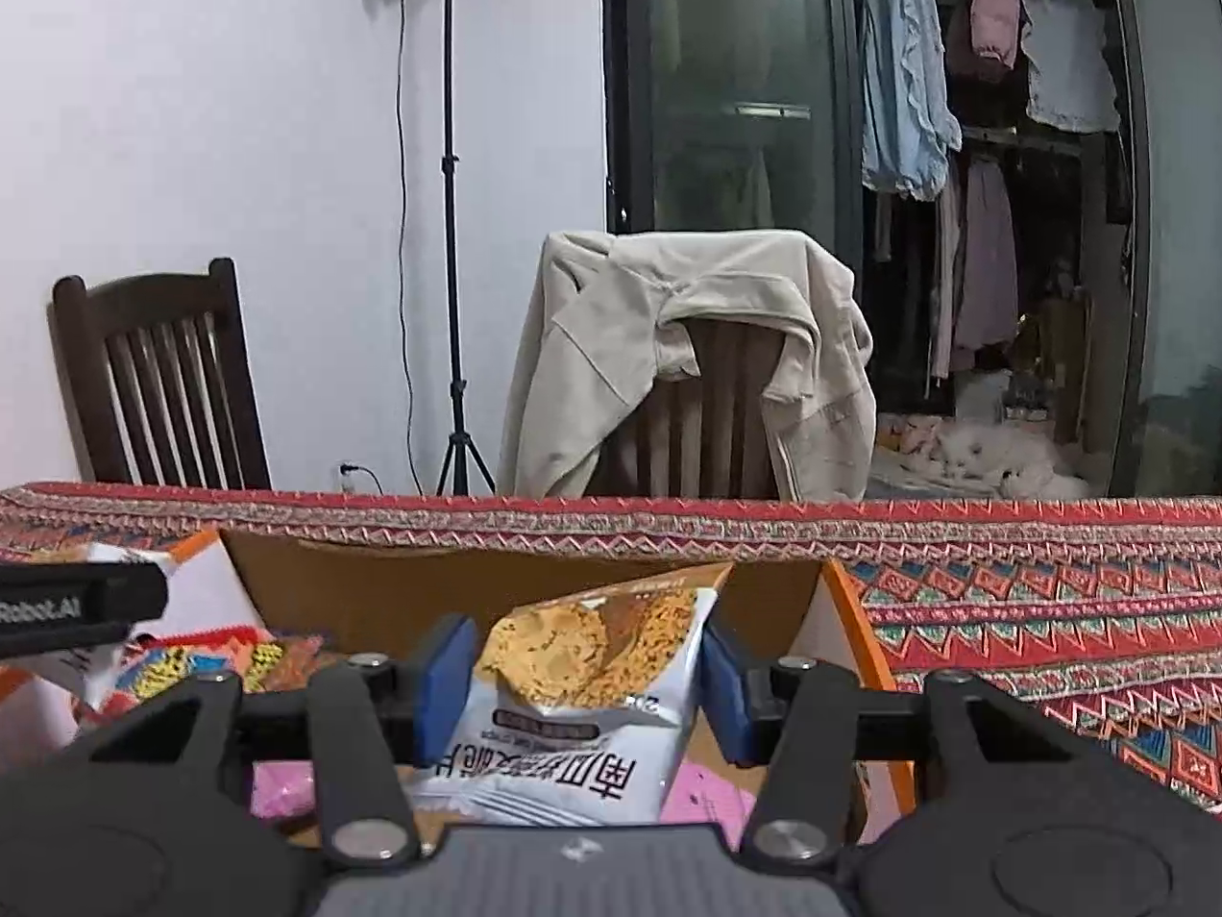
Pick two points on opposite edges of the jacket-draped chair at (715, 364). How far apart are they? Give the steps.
Real span ~ 55.7 cm
Edges: (514, 362), (867, 367)
Span in the image = sqrt((867 - 514)**2 + (367 - 362)**2) = 353 px
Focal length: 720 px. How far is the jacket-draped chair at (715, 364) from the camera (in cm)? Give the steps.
Distance = focal length * real span / span in the image = 720 * 55.7 / 353 = 113.6 cm
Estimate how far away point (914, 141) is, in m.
2.06
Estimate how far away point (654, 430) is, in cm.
112.9
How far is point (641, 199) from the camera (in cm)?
178.9
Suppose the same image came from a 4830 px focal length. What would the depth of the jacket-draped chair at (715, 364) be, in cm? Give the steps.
Distance = focal length * real span / span in the image = 4830 * 55.7 / 353 = 762.1 cm
